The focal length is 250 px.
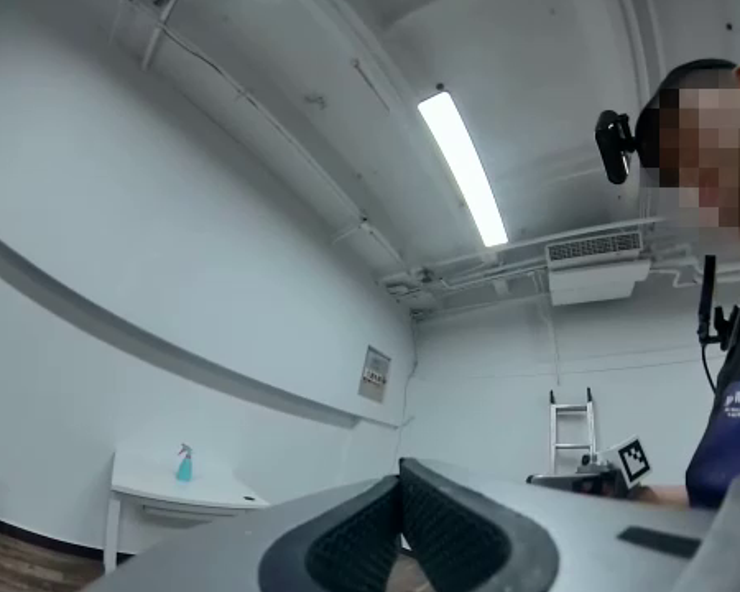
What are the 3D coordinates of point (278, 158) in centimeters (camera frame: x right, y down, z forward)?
(-78.0, -118.0, 200.7)

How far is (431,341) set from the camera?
3.230 m

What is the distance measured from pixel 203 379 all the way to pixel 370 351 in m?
1.626

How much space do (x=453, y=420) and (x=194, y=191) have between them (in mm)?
3105

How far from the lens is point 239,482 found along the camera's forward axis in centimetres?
124.7

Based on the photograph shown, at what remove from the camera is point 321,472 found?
1.913m

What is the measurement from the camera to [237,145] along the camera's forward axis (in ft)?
6.136

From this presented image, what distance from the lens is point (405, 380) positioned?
299.0 centimetres

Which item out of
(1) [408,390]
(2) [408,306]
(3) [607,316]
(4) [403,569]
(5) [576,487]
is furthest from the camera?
(2) [408,306]

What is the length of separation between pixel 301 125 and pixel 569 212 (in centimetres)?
252.6

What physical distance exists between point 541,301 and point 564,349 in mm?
639

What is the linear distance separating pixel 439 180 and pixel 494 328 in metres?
1.803

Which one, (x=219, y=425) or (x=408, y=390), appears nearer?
(x=219, y=425)

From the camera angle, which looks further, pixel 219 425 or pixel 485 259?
pixel 485 259

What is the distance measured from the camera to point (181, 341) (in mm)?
1302

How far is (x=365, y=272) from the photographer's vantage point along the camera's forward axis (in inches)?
112.50

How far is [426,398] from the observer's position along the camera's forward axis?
275.0cm

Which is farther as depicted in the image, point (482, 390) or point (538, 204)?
point (482, 390)

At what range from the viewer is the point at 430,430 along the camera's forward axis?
97.40 inches

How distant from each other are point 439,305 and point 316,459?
2.387m

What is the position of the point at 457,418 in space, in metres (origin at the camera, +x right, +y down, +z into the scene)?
(0.951, 1.322, 2.373)

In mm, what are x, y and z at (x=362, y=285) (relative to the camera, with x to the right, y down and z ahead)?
(-82, -120, 2762)

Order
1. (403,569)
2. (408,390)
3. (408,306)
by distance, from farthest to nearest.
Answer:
(408,306), (408,390), (403,569)
